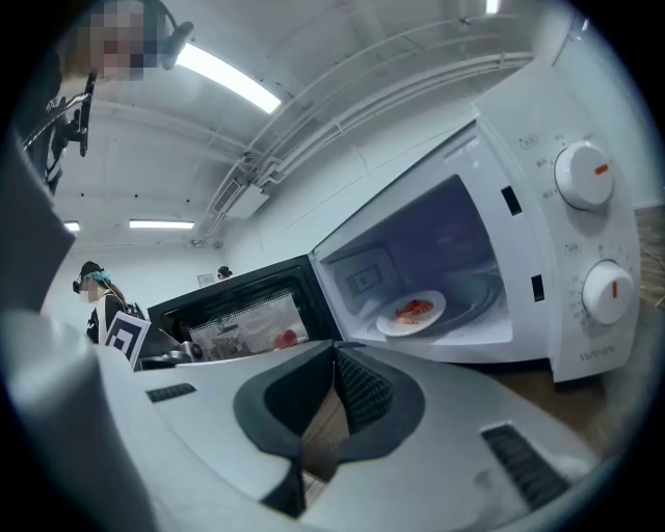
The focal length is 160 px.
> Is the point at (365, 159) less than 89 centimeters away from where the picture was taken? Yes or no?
no
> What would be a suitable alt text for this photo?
A wide-angle view from a gripper facing an open white microwave with food on a plate inside.
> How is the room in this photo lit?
Brightly, by white ceiling lights
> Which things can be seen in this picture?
An open microwave, a plate of food, gripper jaws, ceiling lights, pipes and people with blurred faces are in view.
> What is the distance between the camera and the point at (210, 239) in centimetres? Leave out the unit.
380.6
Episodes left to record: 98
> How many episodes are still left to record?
98 episodes
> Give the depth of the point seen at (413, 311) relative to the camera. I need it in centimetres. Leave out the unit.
24.8
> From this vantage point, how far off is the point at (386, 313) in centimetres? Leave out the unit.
28.6
